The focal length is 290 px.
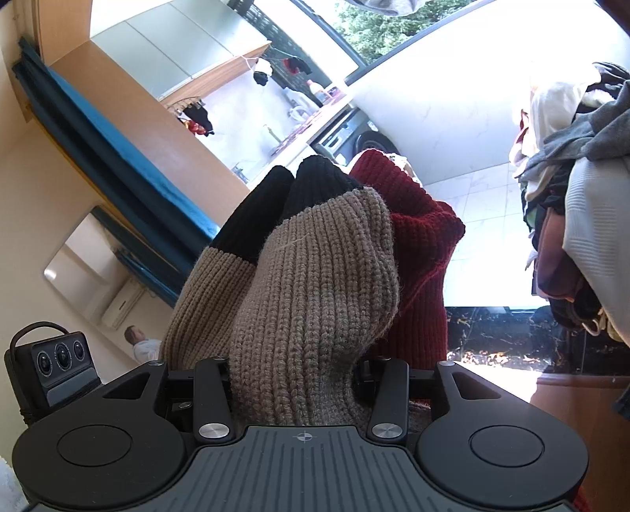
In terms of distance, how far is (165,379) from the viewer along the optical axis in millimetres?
82

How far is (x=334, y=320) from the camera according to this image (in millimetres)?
89

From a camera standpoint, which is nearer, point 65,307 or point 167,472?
point 167,472

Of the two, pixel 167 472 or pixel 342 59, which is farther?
pixel 342 59

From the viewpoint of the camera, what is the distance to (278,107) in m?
2.087

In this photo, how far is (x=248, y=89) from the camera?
1.982m

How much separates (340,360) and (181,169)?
1301 millimetres

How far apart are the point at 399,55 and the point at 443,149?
28.94 inches

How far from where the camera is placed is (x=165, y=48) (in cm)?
161.4

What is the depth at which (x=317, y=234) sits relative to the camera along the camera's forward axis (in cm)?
10.1

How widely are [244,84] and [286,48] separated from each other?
0.493 meters

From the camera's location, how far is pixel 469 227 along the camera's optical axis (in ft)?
4.693

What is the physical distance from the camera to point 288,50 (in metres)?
1.931

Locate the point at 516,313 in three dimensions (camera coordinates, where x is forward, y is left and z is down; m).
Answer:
(0.929, -0.861, 0.151)

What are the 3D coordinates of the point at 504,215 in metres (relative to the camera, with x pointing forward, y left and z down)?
(1.266, -1.091, -0.314)

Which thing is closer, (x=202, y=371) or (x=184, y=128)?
(x=202, y=371)

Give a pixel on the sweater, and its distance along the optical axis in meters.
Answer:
(315, 276), 0.097 meters

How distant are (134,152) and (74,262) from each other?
117.3 centimetres
